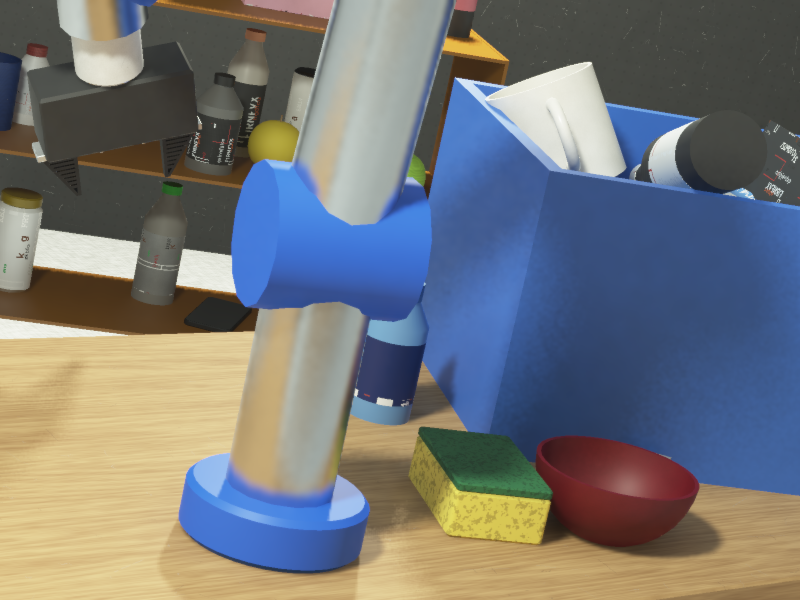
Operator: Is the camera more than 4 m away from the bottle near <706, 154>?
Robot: no
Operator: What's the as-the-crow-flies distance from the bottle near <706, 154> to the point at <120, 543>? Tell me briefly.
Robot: Roughly 0.57 m in a straight line.
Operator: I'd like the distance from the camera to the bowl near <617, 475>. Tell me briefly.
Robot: Maybe 1.70 m.
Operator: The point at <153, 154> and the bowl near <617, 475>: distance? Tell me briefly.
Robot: It's about 1.84 m.
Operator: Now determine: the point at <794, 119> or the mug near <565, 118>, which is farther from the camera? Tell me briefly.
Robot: The point at <794, 119> is the farther one.
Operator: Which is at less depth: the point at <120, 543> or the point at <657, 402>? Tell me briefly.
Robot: The point at <120, 543> is nearer the lens.
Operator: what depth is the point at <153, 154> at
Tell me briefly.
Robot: 3.44 m, roughly.
